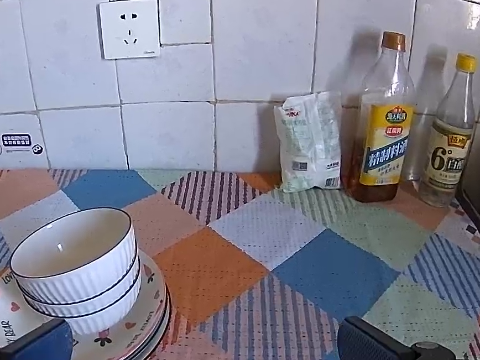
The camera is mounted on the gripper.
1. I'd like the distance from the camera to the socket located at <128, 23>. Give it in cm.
Around 55.3 centimetres.
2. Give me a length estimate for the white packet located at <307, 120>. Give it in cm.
14.1 centimetres end to end.
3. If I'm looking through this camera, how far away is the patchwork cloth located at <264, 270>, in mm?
Looks like 504 millimetres.
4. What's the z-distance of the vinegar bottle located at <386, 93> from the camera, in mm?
The vinegar bottle located at <386, 93> sits about 531 millimetres away.
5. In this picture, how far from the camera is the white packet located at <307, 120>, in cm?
About 59.4 centimetres from the camera.
